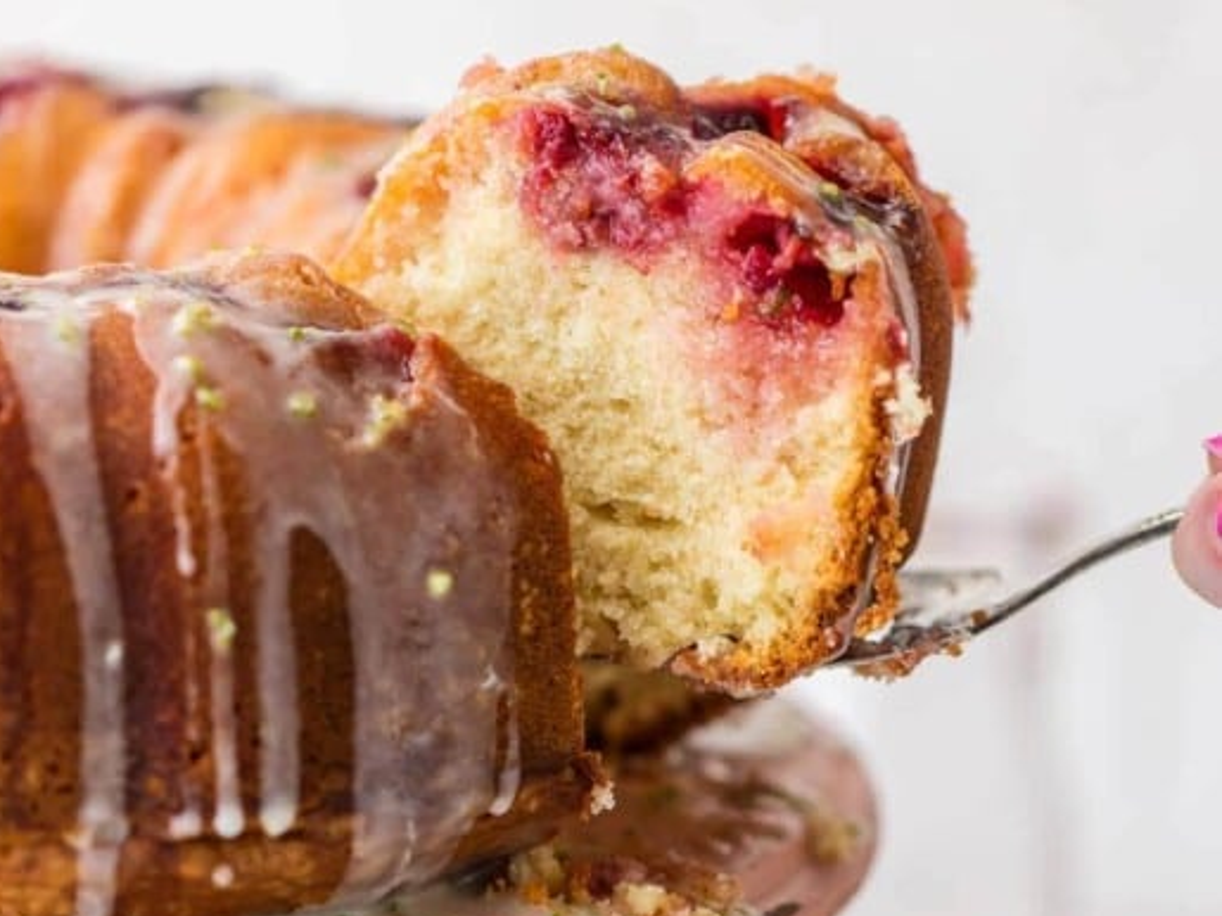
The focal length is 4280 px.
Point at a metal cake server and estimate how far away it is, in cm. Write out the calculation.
Position in the image: (974, 603)
Opposite edges: (831, 663), (1182, 513)
Apparent size = sqrt((1182 - 831)^2 + (663 - 513)^2) = 382 px
Physical size ≈ 4.8 cm
Distance = focal length * physical size / apparent size = 4280 * 4.8 / 382 = 53.8 cm
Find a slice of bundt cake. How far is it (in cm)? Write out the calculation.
Position in the image: (682, 350)
Opposite edges: (478, 70), (876, 620)
Apparent size = sqrt((876 - 478)^2 + (620 - 70)^2) = 679 px
Physical size ≈ 8.1 cm
Distance = focal length * physical size / apparent size = 4280 * 8.1 / 679 = 51.1 cm
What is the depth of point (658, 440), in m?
0.518
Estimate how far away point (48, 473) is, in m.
0.476
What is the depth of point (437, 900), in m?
0.512
